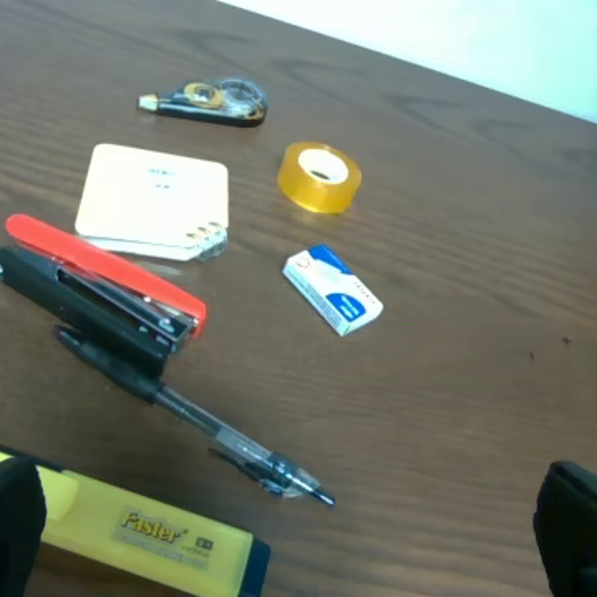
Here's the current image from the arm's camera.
Is the tape roll located at the right of the gripper, in this picture? Return a boolean. Answer: true
Compute the x-y correction (end-effector frame, no approach) needed to point the gripper at the yellow highlighter. Answer in a sentence. Answer: The offset is 4.9 centimeters to the left and 8.8 centimeters down.
how far forward along the approach axis is the tape roll relative to the finger tips
Tell me briefly. Answer: I'd say 28.6 centimeters.
Along the gripper's pointing direction, would the pen near 261,463 lie beyond a 7.7 centimeters advance? Return a boolean. Answer: true
